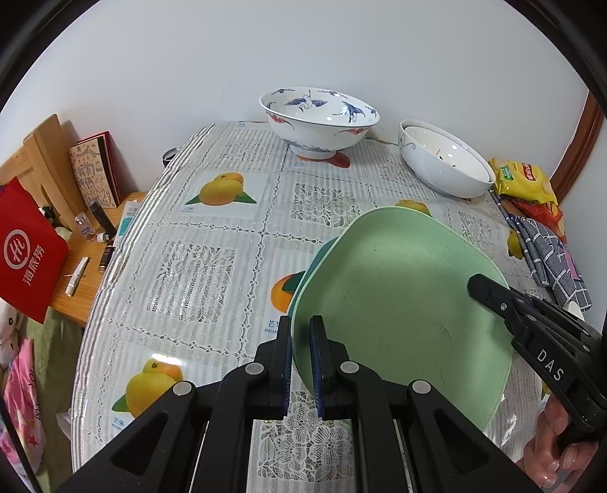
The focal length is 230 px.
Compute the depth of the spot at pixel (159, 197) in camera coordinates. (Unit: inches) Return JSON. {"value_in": 10.2}
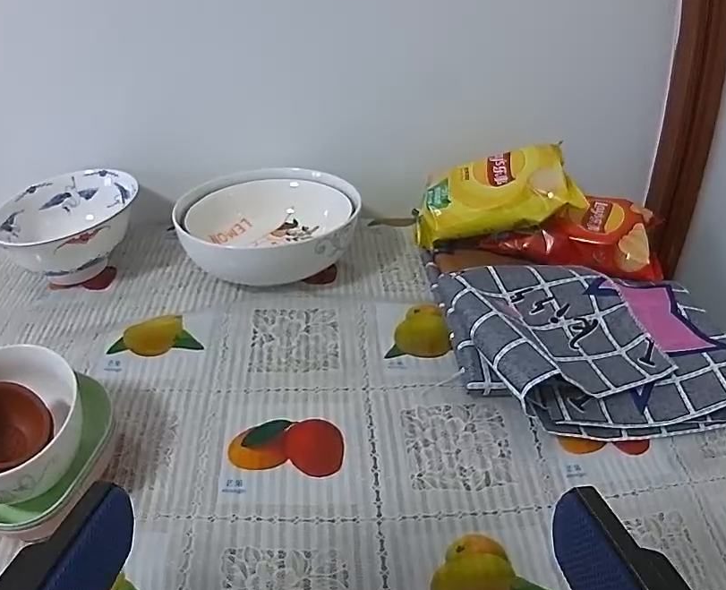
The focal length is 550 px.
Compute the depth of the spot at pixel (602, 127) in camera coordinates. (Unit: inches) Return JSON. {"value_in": 25.8}
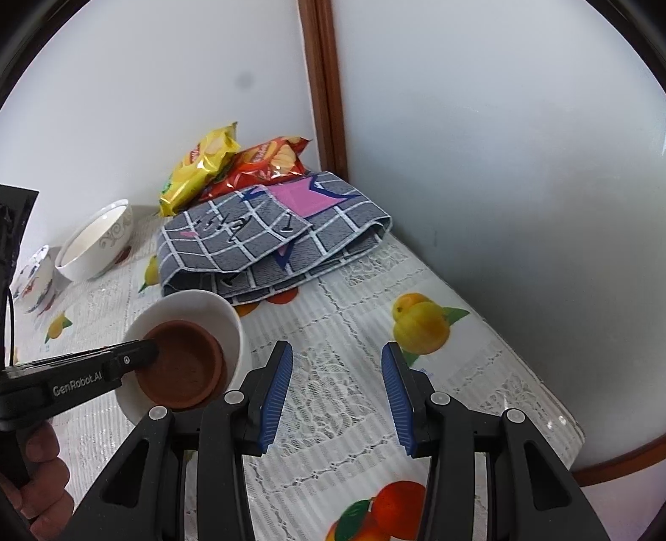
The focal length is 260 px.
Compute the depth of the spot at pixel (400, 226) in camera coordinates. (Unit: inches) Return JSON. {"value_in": 19.5}
